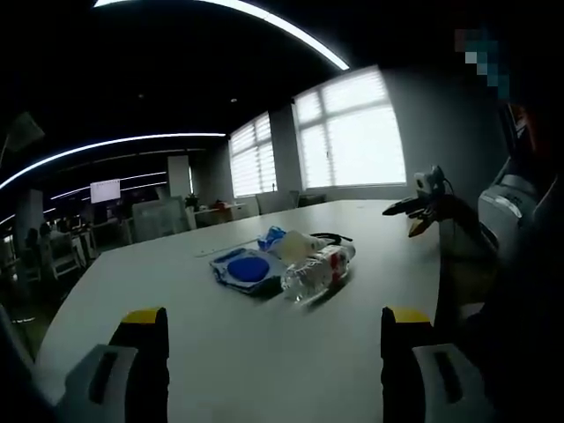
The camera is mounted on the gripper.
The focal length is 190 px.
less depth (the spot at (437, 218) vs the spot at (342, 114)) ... The spot at (437, 218)
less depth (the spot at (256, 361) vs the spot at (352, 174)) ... The spot at (256, 361)
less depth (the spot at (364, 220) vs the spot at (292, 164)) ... The spot at (364, 220)
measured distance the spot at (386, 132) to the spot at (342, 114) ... 2.6 feet
